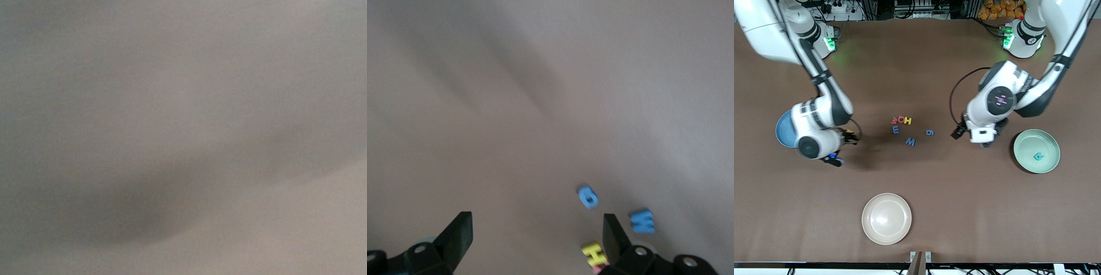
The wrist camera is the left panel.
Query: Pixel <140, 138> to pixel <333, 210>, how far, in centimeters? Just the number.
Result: 10.3
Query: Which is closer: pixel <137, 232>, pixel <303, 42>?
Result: pixel <303, 42>
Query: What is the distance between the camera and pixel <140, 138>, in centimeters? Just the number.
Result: 19.9
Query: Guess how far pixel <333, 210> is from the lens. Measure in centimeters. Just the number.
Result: 23.0
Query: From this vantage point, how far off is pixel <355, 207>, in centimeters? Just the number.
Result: 23.0
